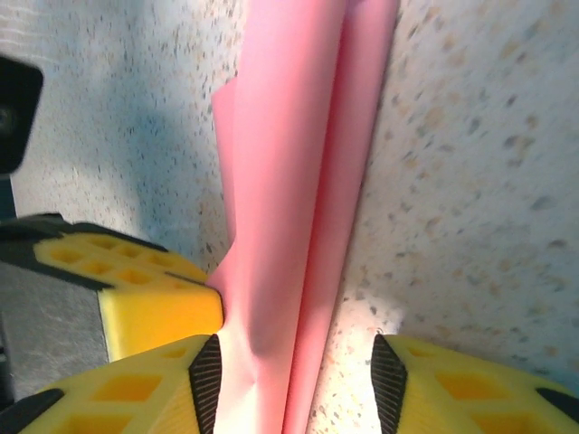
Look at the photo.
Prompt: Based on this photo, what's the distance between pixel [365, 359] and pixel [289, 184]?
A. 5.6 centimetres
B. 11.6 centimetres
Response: A. 5.6 centimetres

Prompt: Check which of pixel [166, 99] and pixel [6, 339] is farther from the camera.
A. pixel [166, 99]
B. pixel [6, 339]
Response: A. pixel [166, 99]

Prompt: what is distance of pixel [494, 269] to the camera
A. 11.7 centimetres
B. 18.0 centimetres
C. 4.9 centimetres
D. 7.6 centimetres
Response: D. 7.6 centimetres

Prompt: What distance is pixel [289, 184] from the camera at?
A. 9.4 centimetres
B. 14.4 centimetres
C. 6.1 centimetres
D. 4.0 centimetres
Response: A. 9.4 centimetres

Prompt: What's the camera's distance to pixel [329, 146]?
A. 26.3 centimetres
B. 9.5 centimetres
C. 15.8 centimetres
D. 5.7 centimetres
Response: B. 9.5 centimetres

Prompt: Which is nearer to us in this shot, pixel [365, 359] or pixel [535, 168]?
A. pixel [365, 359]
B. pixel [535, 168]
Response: B. pixel [535, 168]

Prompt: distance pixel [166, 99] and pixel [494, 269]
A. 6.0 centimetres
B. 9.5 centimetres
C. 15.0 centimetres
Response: C. 15.0 centimetres

